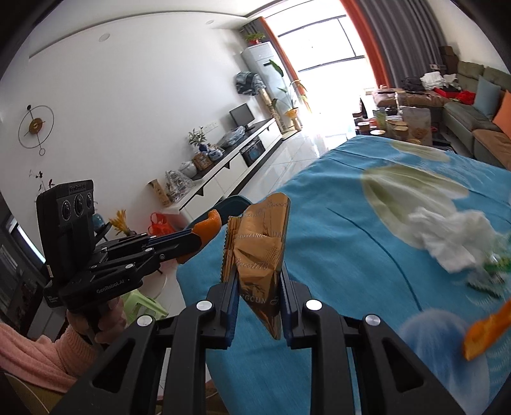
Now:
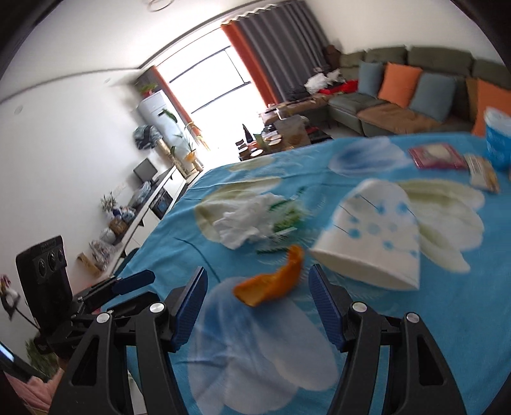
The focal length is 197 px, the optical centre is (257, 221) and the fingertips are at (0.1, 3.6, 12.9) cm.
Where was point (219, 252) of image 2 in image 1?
[417, 264]
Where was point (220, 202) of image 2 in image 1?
[404, 188]
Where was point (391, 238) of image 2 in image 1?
out of view
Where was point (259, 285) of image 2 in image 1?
[482, 336]
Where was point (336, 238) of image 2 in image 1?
out of view
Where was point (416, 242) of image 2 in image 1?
out of view
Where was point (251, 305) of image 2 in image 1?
[467, 357]
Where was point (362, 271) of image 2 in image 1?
out of view
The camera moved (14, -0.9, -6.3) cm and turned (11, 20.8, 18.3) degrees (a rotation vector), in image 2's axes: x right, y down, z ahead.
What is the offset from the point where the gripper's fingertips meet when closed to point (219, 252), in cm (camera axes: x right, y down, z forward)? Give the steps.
In image 1: (417, 264)
Lens distortion: too large to triangulate
Depth ≈ 24.0 cm
Right of the camera = (x − centre x) × depth ÷ focal length = (219 − 257) × 24.0 ÷ 197 = -4.6 cm
Down from the camera = (y − centre y) × depth ÷ focal length = (252 − 221) × 24.0 ÷ 197 = 3.8 cm
From the fingertips = (right, down, depth) − fingertips = (-4.6, 3.8, 24.0) − (0.1, 3.6, 12.9) = (-4.7, 0.2, 11.1) cm
Between the fingers? no
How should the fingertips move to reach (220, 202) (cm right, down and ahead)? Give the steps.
In image 1: (404, 188)
Lens distortion: too large to triangulate
Depth ≈ 31.9 cm
Right of the camera = (x − centre x) × depth ÷ focal length = (220 − 257) × 31.9 ÷ 197 = -6.0 cm
Down from the camera = (y − centre y) × depth ÷ focal length = (202 − 221) × 31.9 ÷ 197 = -3.1 cm
From the fingertips = (right, down, depth) − fingertips = (-6.0, -3.1, 31.9) − (0.1, 3.6, 12.9) = (-6.1, -6.7, 19.0) cm
Between the fingers? no
